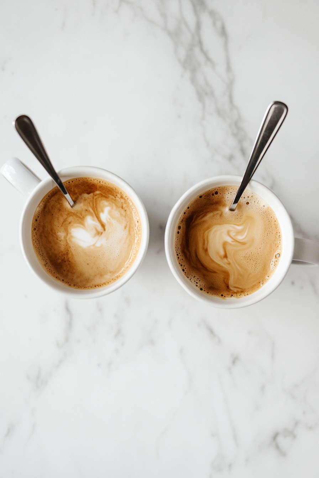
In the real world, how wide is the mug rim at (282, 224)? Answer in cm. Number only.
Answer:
9.0
